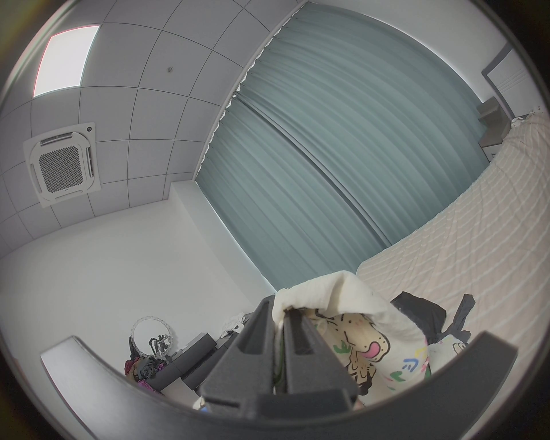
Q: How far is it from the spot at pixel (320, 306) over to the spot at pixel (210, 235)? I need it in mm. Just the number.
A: 2216
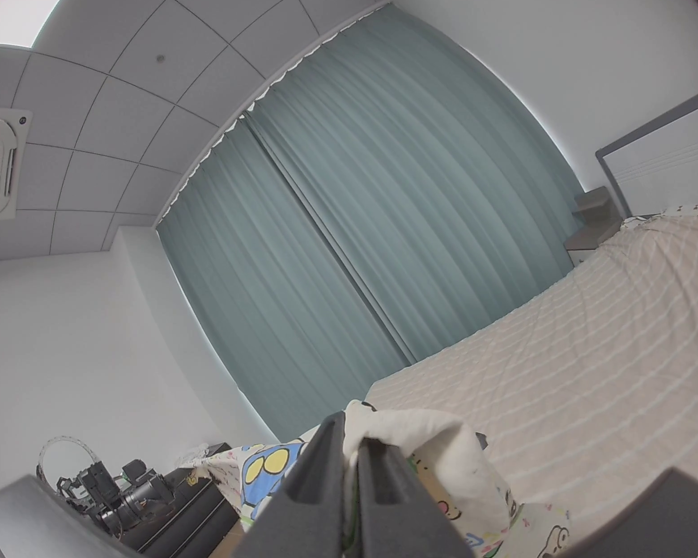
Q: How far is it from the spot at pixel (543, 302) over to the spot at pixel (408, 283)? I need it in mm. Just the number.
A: 821
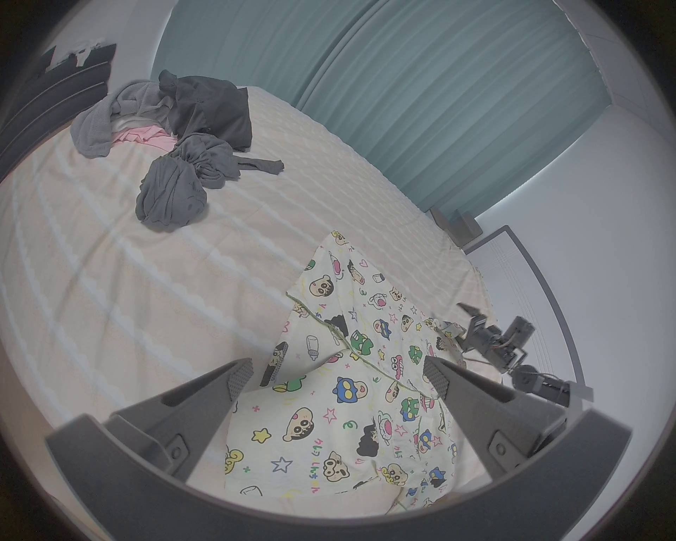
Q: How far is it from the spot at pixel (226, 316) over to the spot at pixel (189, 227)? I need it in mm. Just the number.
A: 153
